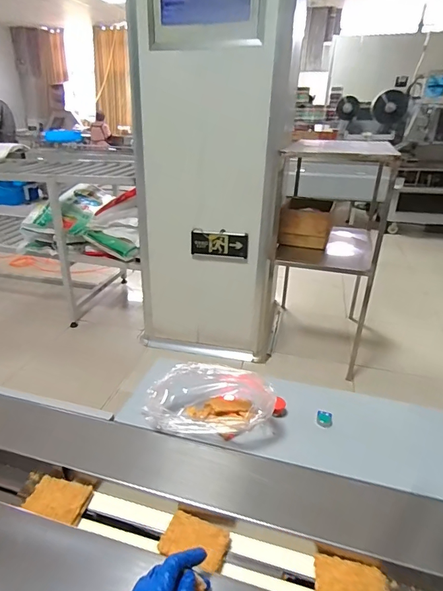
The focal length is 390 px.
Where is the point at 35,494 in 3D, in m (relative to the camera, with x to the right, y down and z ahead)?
(-0.305, 0.325, 0.613)

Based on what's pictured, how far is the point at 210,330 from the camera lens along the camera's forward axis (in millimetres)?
2409

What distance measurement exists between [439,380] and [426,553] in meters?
1.579

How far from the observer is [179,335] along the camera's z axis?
2.461 metres

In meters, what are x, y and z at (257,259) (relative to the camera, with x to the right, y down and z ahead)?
(0.188, -0.192, 2.100)

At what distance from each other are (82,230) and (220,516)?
2086 mm

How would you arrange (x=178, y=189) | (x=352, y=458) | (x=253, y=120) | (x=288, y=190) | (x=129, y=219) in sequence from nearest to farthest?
(x=352, y=458) → (x=253, y=120) → (x=178, y=189) → (x=129, y=219) → (x=288, y=190)

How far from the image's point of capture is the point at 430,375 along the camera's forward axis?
2.245 meters

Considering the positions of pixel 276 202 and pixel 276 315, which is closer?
pixel 276 202

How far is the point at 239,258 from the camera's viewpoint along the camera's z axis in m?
2.133

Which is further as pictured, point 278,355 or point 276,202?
point 278,355

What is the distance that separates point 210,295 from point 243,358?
0.428 metres

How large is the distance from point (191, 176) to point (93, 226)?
74.0 cm

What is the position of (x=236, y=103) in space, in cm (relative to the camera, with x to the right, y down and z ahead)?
(6.6, -89.7, 184.0)

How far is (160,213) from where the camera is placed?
2.113 meters

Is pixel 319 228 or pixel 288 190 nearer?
pixel 319 228

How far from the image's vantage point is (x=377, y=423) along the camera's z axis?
2.825ft

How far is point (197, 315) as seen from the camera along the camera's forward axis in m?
2.384

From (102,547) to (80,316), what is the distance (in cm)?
235.2

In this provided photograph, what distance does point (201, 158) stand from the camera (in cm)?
197.3

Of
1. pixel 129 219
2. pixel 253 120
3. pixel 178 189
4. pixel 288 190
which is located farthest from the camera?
pixel 288 190

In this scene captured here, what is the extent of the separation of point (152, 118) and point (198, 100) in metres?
0.238

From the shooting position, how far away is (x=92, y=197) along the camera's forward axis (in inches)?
106.60
